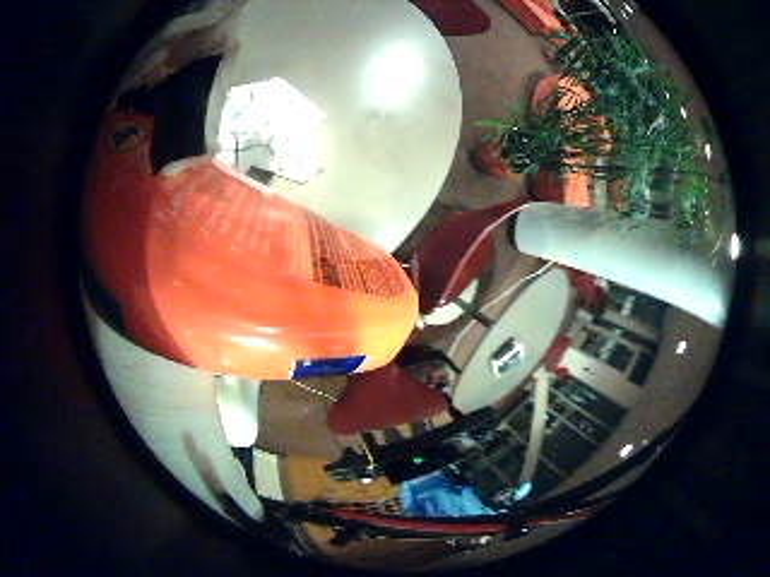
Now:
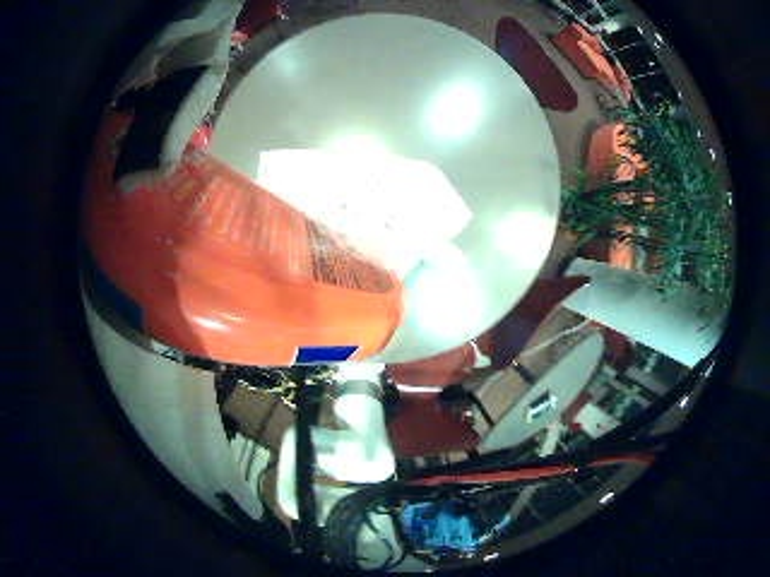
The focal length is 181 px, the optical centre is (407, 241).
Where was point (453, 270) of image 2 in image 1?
[313, 184]
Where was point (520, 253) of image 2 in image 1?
[407, 159]
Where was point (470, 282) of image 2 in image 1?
[339, 197]
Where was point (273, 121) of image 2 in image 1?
out of view
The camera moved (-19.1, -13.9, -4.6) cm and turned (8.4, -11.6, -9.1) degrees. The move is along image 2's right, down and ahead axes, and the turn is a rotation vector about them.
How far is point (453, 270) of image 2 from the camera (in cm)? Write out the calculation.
In image 1: (313, 184)
Lens distortion: too large to triangulate
Depth by eye ≈ 38.4 cm
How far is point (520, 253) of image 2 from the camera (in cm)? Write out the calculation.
In image 1: (407, 159)
Lens distortion: too large to triangulate
Depth by eye ≈ 41.1 cm
